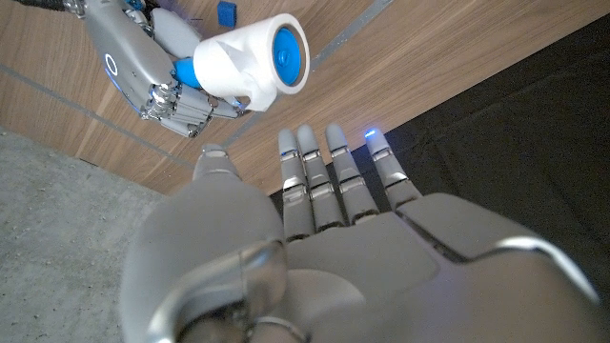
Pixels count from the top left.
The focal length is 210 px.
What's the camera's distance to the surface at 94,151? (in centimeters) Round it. 62
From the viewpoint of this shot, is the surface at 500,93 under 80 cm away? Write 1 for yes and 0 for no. 1
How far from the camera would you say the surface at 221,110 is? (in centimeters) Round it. 28
